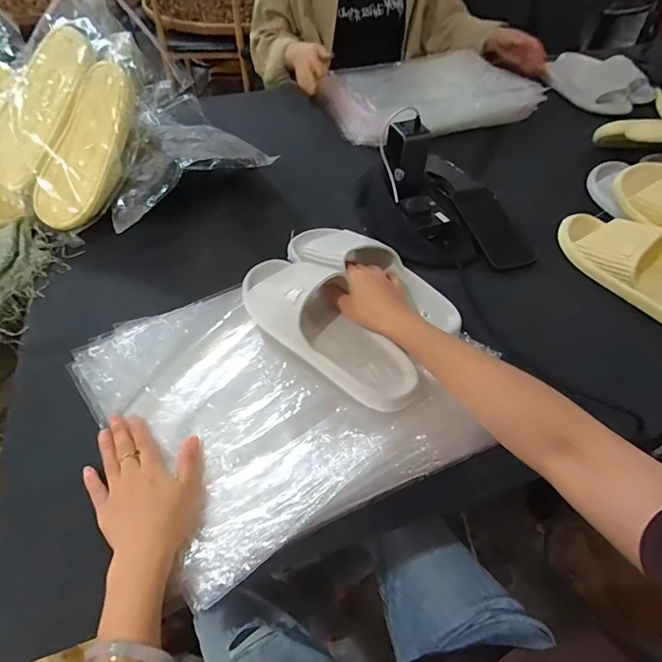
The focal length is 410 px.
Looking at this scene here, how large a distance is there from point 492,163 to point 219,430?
868 mm

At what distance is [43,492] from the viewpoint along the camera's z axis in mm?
489

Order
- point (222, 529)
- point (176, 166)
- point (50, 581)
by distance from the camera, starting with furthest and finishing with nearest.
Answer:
point (176, 166) → point (50, 581) → point (222, 529)

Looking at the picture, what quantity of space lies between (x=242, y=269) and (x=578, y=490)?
0.53 metres

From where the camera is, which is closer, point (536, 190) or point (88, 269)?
point (88, 269)

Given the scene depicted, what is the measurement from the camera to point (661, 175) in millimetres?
635

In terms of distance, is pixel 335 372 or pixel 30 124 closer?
pixel 335 372

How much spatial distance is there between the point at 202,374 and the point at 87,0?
61.0cm

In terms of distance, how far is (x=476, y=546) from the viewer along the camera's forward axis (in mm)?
1112

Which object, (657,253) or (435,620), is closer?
(435,620)

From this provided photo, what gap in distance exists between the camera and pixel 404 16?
43.04 inches

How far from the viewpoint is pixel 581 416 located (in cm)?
36.2

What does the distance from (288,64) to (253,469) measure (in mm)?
997

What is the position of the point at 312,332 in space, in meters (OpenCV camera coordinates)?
(-0.022, 0.002, 0.497)

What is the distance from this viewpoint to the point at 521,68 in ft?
3.48

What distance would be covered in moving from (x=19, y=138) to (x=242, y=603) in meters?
0.78

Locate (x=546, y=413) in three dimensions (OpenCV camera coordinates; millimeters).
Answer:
(193, 74, 370)

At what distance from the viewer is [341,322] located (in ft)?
1.65

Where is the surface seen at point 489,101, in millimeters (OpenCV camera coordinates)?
(351, -508, 911)

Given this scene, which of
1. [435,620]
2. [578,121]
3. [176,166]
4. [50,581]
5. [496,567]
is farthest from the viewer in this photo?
[496,567]

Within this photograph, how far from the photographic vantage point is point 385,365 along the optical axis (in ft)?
1.55

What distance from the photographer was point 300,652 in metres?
0.56

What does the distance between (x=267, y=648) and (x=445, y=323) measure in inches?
19.49
